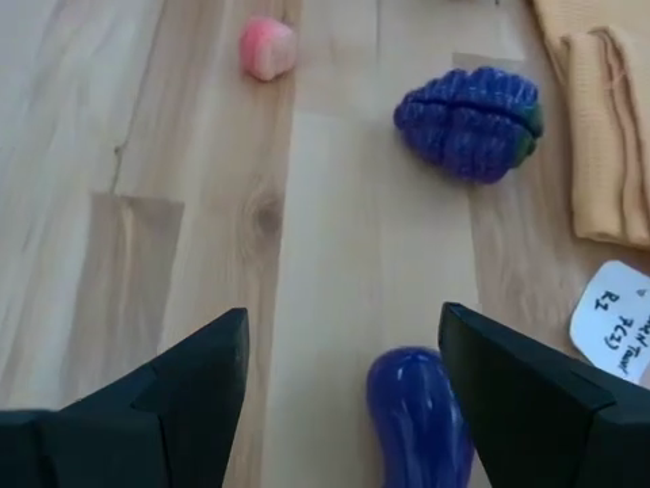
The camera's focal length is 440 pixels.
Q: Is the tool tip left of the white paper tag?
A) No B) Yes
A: B) Yes
